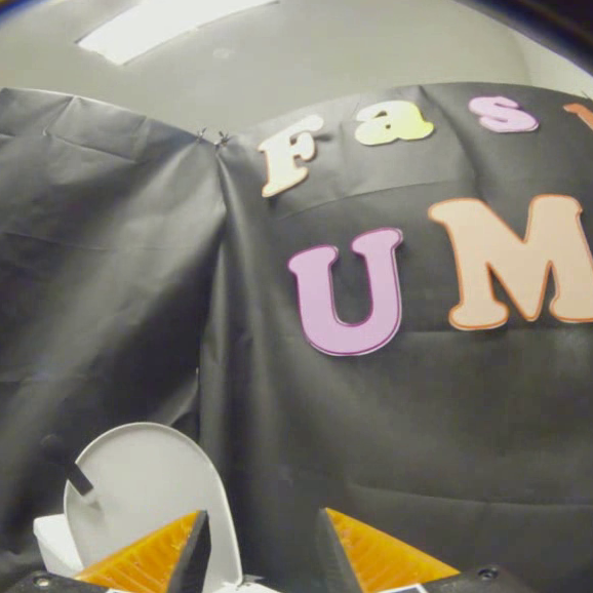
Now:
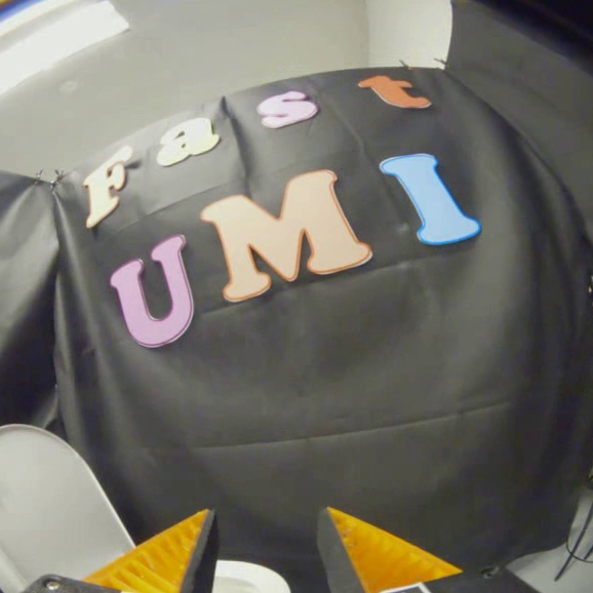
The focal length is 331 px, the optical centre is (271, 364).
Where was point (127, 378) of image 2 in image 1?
[287, 381]
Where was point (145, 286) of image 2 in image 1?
[336, 280]
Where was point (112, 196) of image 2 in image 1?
[298, 167]
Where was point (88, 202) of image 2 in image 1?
[265, 169]
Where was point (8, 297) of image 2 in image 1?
[160, 257]
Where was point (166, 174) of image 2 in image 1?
[370, 155]
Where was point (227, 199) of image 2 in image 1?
[460, 200]
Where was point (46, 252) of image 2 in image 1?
[210, 216]
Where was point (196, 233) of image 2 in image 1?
[418, 232]
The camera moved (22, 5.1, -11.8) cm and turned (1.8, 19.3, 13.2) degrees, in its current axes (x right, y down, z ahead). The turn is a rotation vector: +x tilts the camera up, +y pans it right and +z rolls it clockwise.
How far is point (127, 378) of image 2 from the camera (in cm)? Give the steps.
Match in image 1: (287, 381)
Lens distortion: too large to triangulate
Estimated depth: about 87.5 cm
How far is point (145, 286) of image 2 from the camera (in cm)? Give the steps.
Match in image 1: (336, 280)
Lens distortion: too large to triangulate
Estimated depth: about 88.3 cm
